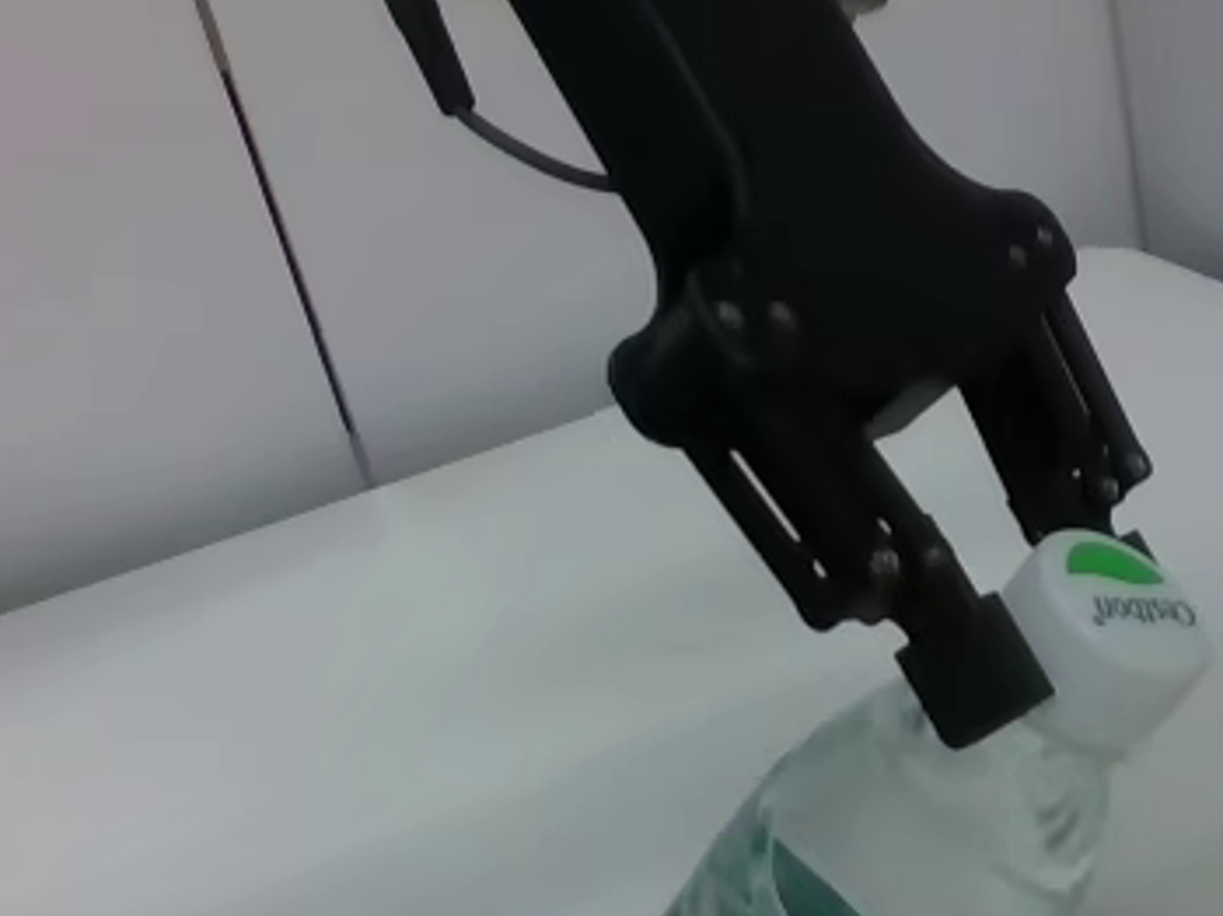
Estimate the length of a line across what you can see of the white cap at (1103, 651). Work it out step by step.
Real span ≈ 3.5 cm
Opposite edges: (1021, 569), (1167, 715)
Apparent span = √((1167 − 1021)² + (715 − 569)²) = 206 px
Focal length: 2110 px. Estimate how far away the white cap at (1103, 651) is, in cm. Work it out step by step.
Distance = focal length × real span ÷ apparent span = 2110 × 3.5 ÷ 206 = 35.8 cm
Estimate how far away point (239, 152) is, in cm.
82.1
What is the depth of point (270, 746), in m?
0.687
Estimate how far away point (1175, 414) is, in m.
0.764
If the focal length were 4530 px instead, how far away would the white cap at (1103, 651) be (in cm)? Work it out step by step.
Distance = focal length × real span ÷ apparent span = 4530 × 3.5 ÷ 206 = 77.0 cm
